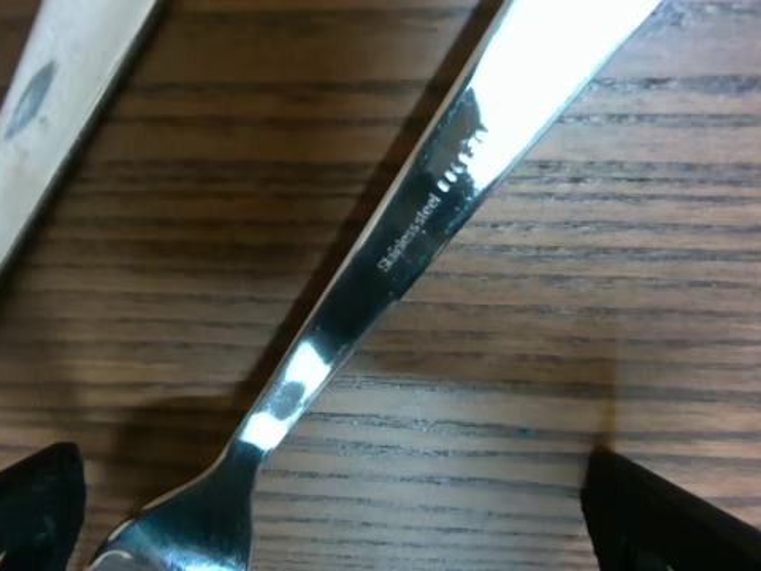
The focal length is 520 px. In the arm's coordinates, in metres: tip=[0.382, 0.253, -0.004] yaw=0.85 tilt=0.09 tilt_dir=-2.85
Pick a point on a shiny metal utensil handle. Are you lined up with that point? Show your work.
Shiny metal utensil handle: at (80, 42)
Spot straight below the gripper: (333, 456)
Offset right in the image ≈ -0.036 m
Offset up in the image ≈ 0.071 m
Image right, in the arm's axes = (cos(yaw), sin(yaw)) = (cos(0.85), sin(0.85)) = (0.660, 0.751)
Image up, in the arm's axes = (-sin(yaw), cos(yaw)) = (-0.751, 0.660)
Move = offset right * image right + offset up * image up = -0.036 * (0.660, 0.751) + 0.071 * (-0.751, 0.660) = (-0.077, 0.020) m
New position = tip + move = (0.382, 0.253) + (-0.077, 0.020) = (0.305, 0.273) m
Distance to move = sqrt((-0.077)^2 + 0.020^2) = 0.080 m
Lined up (within 0.02 m)? 0.080 >= 0.02, so no
